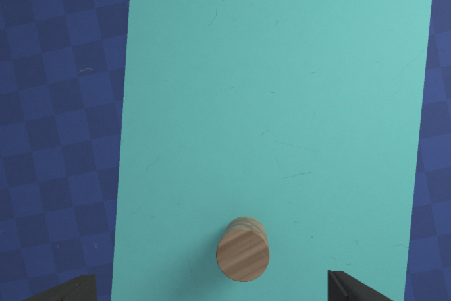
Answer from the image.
What lateral correction lines the TCP up with the cylinder?

Just about 1.2 centimeters right.

What lateral correction lines the TCP up with the spot at (420, 249)?

Just about 15.5 centimeters right.

In the wrist cam view, is the spot at (217, 29) up or down from where the gripper points, and by how much?

Shift 15.3 centimeters up to line up.

I'd like the distance from the camera to the cylinder.

Roughly 23.6 centimeters from the viewpoint.

How far ahead of the fingertips is the spot at (217, 29), measured along the gripper's pointing direction?

Still 16.2 centimeters.

